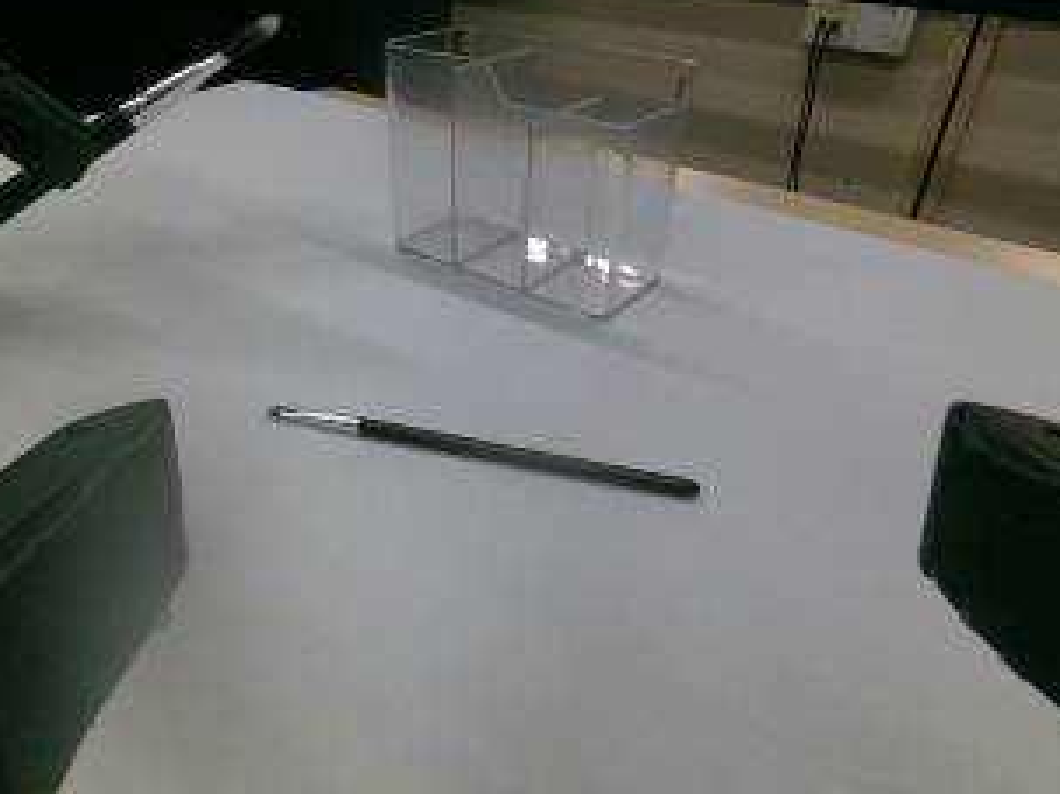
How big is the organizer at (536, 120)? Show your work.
Physical size ≈ 13.2 cm
Edge pixels: (391, 150), (672, 192)
Apparent size = √((672 - 391)² + (192 - 150)²) = 284 px
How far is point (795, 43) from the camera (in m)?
1.367
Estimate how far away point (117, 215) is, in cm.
42.6
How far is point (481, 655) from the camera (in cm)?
19.1
